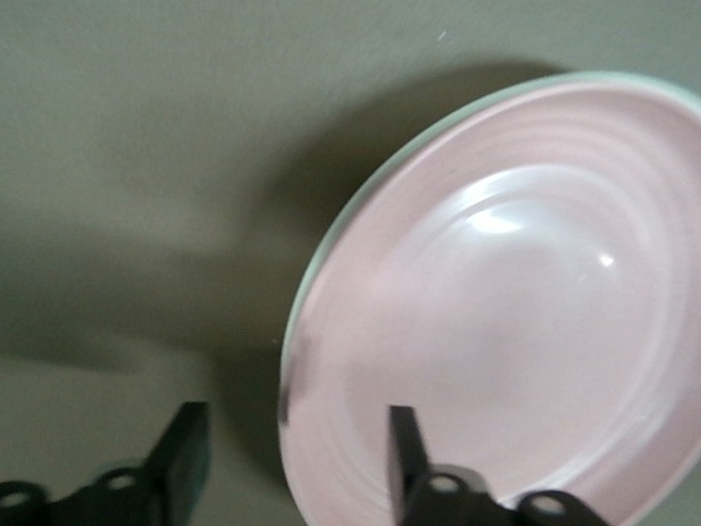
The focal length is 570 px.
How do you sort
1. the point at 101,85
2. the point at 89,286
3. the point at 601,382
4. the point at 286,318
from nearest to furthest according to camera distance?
the point at 101,85
the point at 89,286
the point at 286,318
the point at 601,382

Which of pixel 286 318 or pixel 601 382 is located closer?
pixel 286 318

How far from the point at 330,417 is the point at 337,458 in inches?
0.63

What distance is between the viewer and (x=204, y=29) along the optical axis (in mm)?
159

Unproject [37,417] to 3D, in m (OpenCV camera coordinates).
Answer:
(-0.106, 0.052, 0.189)

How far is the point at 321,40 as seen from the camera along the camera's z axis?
0.554 feet

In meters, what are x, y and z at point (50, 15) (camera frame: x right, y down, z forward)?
(-0.082, -0.068, 0.148)

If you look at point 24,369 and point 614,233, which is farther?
point 614,233

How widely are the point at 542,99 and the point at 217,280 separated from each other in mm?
117

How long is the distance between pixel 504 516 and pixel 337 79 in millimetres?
128

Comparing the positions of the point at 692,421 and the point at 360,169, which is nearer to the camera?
the point at 360,169

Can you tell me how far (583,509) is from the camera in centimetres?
11.0

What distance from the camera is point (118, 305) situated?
0.182 meters

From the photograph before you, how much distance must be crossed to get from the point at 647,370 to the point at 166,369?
195 mm

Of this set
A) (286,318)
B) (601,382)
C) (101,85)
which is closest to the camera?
(101,85)

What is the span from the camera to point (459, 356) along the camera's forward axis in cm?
21.3

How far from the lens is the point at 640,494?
0.249m

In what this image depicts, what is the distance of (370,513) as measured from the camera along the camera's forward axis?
0.213m

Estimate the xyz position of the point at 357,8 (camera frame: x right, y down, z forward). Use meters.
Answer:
(0.002, -0.077, 0.168)

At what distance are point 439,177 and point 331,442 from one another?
0.099 meters

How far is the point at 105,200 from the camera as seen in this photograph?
0.169 m

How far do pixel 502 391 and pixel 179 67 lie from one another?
6.50 inches

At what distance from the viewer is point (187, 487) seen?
0.477 ft
